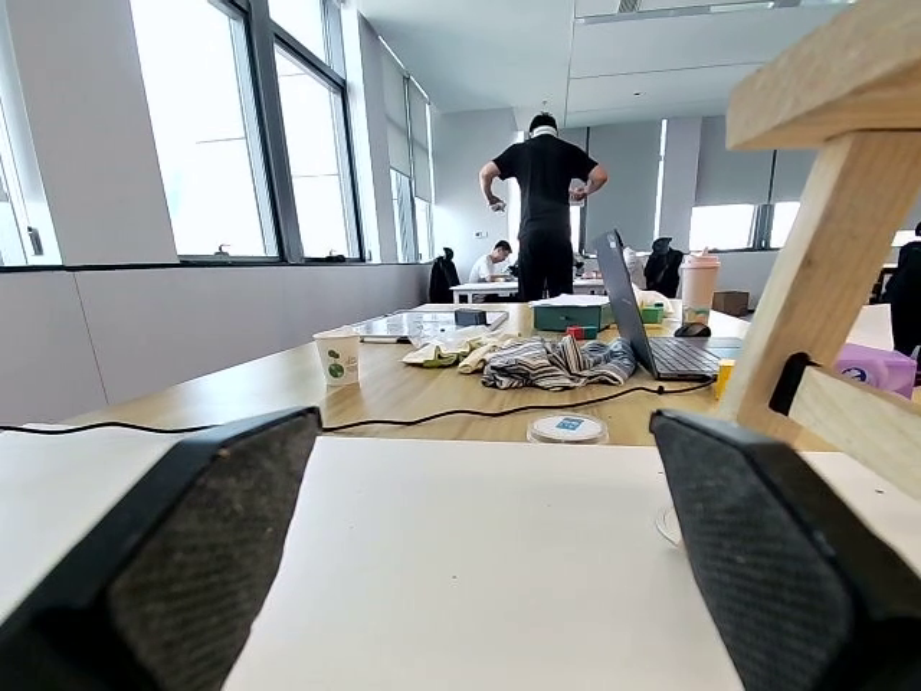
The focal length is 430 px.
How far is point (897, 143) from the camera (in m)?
0.154
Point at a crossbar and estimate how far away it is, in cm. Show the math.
Pixel: (864, 421)
Opposite edges: (850, 455), (888, 394)
Apparent span = √((888 - 850)² + (455 - 394)²) = 72 px
True span ≈ 2.6 cm
Distance = focal length × true span / apparent span = 430 × 2.6 / 72 = 15.5 cm
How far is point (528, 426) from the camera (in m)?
0.504
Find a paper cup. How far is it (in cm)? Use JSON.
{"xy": [338, 356], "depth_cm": 74.2}
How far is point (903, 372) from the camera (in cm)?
49.9
